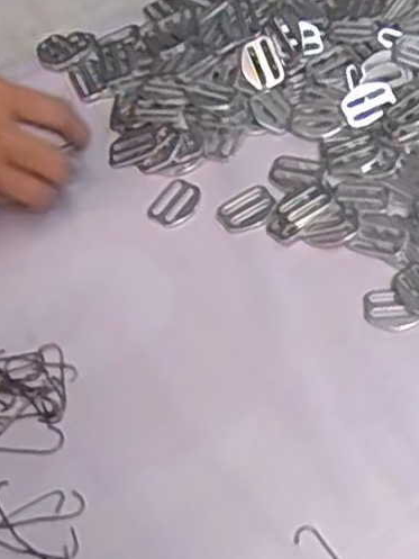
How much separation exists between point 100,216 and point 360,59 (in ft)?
0.62

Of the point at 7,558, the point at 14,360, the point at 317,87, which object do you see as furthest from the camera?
the point at 317,87

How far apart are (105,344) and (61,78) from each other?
0.671 feet

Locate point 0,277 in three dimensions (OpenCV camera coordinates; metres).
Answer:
(-0.116, -0.001, 0.455)

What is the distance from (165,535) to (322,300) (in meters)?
0.14

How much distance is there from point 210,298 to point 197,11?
218 mm

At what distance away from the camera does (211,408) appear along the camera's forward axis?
39.4cm

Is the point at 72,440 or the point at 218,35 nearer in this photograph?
the point at 72,440

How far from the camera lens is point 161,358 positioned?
1.362ft

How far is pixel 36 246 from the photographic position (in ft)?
1.52

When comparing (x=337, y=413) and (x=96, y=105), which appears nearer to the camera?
(x=337, y=413)

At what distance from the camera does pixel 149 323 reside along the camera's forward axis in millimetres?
427

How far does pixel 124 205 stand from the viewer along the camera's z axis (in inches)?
18.60

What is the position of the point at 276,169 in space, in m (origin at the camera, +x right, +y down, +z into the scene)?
(0.040, -0.064, 0.465)

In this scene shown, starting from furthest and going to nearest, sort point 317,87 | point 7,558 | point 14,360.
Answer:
point 317,87 → point 14,360 → point 7,558

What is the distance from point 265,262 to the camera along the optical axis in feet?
1.44

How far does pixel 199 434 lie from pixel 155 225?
13.3 centimetres

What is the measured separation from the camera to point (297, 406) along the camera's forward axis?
1.277 feet

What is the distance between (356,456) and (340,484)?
0.052 ft

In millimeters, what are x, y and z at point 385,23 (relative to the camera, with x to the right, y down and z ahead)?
(114, -164, 507)

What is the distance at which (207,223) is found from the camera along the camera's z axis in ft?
1.50

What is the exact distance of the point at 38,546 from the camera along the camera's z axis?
0.37 meters
